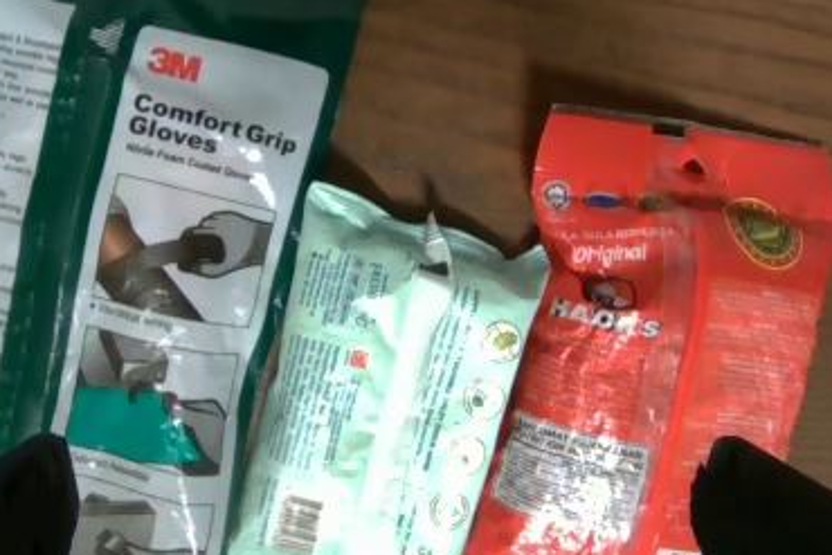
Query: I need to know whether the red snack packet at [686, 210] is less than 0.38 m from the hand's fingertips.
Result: Yes
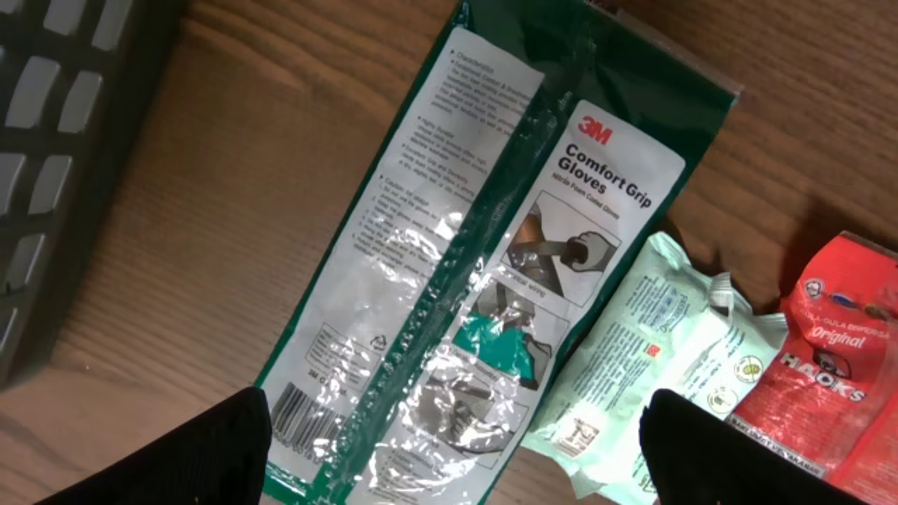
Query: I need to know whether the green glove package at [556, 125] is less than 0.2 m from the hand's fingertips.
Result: Yes
